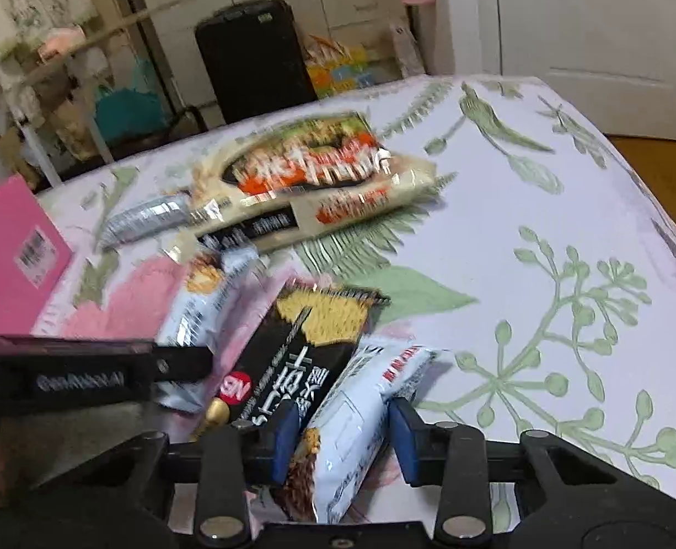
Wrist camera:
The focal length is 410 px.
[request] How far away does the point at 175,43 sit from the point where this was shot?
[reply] About 58.1 inches.
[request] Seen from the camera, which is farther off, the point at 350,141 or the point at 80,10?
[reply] The point at 80,10.
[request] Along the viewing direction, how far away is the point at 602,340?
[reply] About 6.7 inches.
